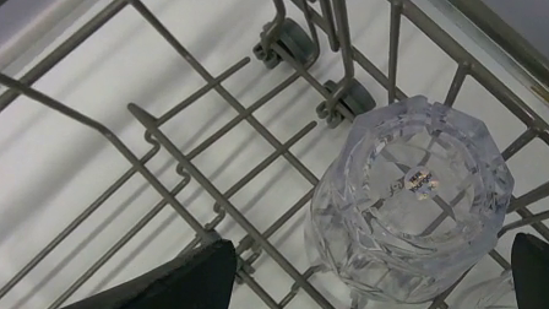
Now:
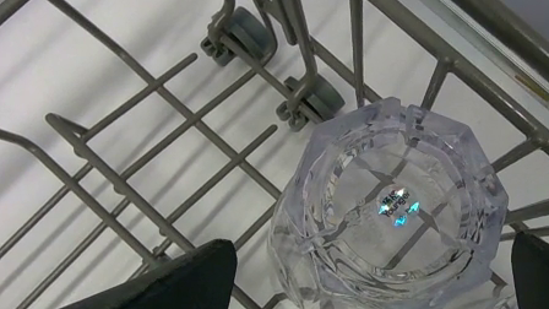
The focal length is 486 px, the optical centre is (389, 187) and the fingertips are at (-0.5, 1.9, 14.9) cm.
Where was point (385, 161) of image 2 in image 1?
[411, 154]
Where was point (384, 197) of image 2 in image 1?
[411, 176]
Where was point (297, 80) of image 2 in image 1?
[335, 83]
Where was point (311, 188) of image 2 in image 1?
[352, 167]
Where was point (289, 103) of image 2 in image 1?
[328, 103]
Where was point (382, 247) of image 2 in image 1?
[408, 217]
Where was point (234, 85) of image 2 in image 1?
[281, 85]
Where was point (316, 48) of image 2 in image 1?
[356, 55]
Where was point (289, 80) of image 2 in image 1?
[328, 83]
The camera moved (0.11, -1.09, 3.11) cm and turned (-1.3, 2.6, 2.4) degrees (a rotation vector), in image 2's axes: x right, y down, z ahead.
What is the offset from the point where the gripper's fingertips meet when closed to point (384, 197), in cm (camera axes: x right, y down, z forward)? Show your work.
Match in image 1: (411, 176)
Lens distortion: small
With the camera's turn undone = (411, 176) rotated by (1.3, -2.6, -2.4) degrees = (388, 165)
Parallax in y = 165 - 197 = -32 px
Pixels from centre = 165 - 187 = -22 px
Depth = (focal length · move down - pixels from centre · move ahead) / parallax = (486 · (-1.09) - (-22) · 3.11) / (-32) = (-529.74 - (-68.42)) / (-32) = -461.32 / (-32) = 14.4 cm
Right of the camera = (x - centre x) · depth / focal length = (384 - 389) · 14.4 / 486 = -0.1 cm
Down from the camera = (y - centre y) · depth / focal length = (197 - 187) · 14.4 / 486 = 0.3 cm
Offset = (right, down, depth) - fingertips = (-0.1, 0.3, 14.4) - (-0.5, 1.9, 14.9) = (0.4, -1.6, -0.5) cm
Between the fingers? maybe
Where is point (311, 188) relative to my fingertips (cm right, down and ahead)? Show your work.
Match in image 1: (352, 167)
Lens distortion: small
With the camera's turn undone = (352, 167) rotated by (1.3, -2.6, -2.4) degrees = (329, 158)
Parallax in y = 158 - 188 = -30 px
Pixels from centre = 158 - 187 = -29 px
Depth = (focal length · move down - pixels from centre · move ahead) / parallax = (486 · (-1.09) - (-29) · 3.11) / (-30) = (-529.74 - (-90.19)) / (-30) = -439.55 / (-30) = 14.7 cm
Right of the camera = (x - centre x) · depth / focal length = (311 - 389) · 14.7 / 486 = -2.4 cm
Down from the camera = (y - centre y) · depth / focal length = (188 - 187) · 14.7 / 486 = 0.0 cm
Offset = (right, down, depth) - fingertips = (-2.4, 0.0, 14.7) - (-0.5, 1.9, 14.9) = (-1.9, -1.9, -0.2) cm
Between the fingers? maybe
